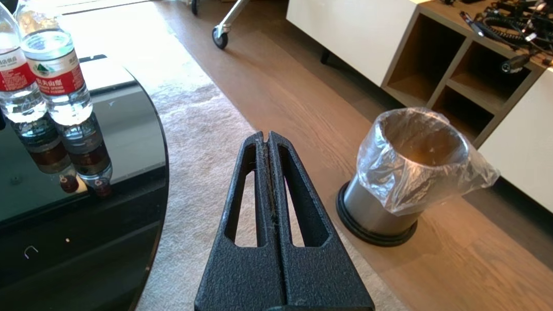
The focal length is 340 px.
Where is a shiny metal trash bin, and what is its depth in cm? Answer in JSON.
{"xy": [402, 177], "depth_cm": 69.1}
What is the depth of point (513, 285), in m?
0.858
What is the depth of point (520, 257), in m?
0.912
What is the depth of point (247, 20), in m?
1.807
